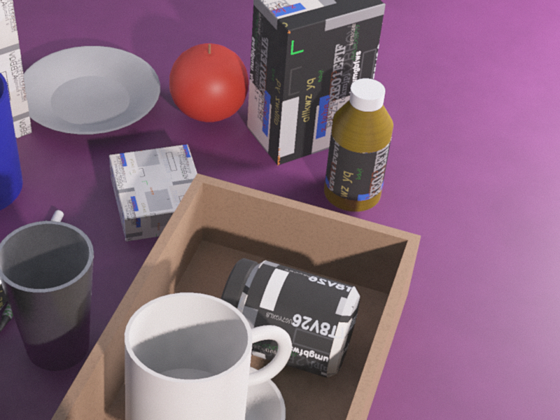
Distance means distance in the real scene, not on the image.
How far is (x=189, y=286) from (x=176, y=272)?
2.1cm

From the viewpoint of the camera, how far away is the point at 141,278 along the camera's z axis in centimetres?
80.4

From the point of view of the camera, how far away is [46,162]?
1001 millimetres

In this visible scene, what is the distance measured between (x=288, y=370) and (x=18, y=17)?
568mm

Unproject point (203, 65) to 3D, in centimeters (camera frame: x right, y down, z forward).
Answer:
(-7.5, -14.2, 100.7)

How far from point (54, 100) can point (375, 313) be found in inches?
16.26

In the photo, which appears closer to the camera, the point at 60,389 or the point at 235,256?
the point at 60,389

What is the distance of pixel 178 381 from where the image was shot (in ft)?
2.24

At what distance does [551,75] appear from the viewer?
1149mm

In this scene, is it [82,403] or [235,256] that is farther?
[235,256]

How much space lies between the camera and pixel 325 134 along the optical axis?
1.02m

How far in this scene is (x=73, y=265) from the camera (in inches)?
32.05

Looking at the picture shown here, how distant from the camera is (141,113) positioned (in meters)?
1.03

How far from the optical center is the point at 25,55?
1118mm

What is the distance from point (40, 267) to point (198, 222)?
0.499 feet

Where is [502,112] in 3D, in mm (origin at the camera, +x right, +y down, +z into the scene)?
(238, -104, 1098)

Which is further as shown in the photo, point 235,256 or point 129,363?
point 235,256
